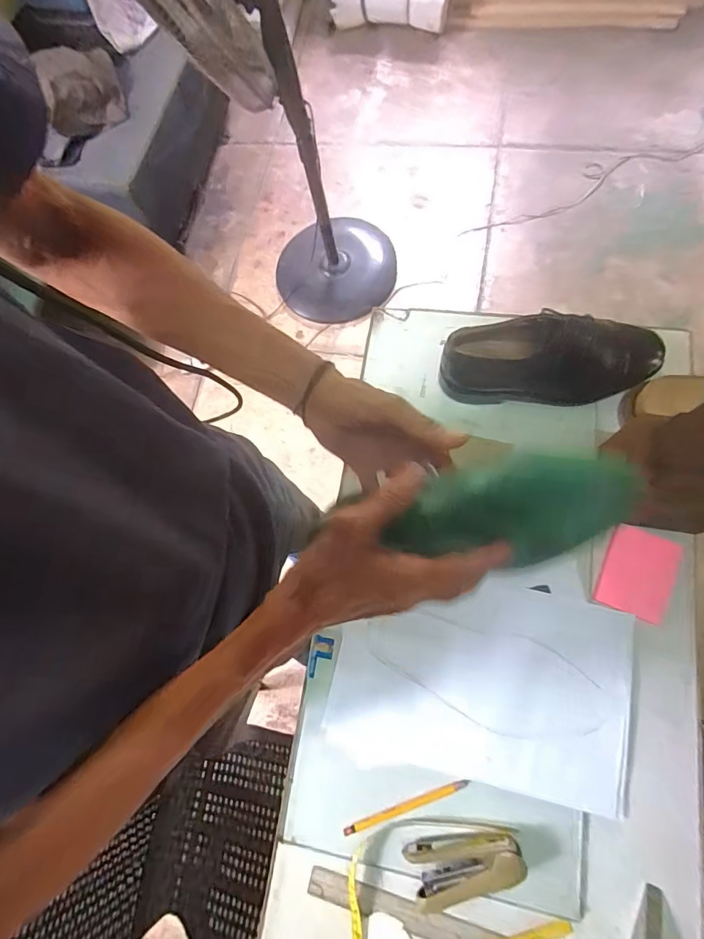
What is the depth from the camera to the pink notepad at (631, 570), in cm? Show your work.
Edge pixels: (652, 532), (622, 612)
True size across the line of sight ≈ 10.1 cm
Size in the image = sqrt((652 - 622)^2 + (612 - 532)^2) = 85 px
Focal length ≈ 450 px
Depth = focal length * true size / size in the image = 450 * 10.1 / 85 = 53.5 cm
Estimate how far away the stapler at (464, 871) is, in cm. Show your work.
Edge pixels: (416, 898), (527, 866)
True size across the line of sight ≈ 11.8 cm
Size in the image = sqrt((527 - 416)^2 + (898 - 866)^2) = 116 px
Depth = focal length * true size / size in the image = 450 * 11.8 / 116 = 45.8 cm
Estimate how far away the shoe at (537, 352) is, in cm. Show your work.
Edge pixels: (441, 357), (663, 360)
True size across the line of sight ≈ 28.3 cm
Size in the image = sqrt((663 - 441)^2 + (360 - 357)^2) = 222 px
Depth = focal length * true size / size in the image = 450 * 28.3 / 222 = 57.4 cm
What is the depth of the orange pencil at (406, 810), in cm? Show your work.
Edge pixels: (343, 834), (468, 781)
True size across the line of sight ≈ 15.1 cm
Size in the image = sqrt((468 - 343)^2 + (834 - 781)^2) = 136 px
Depth = focal length * true size / size in the image = 450 * 15.1 / 136 = 50.0 cm
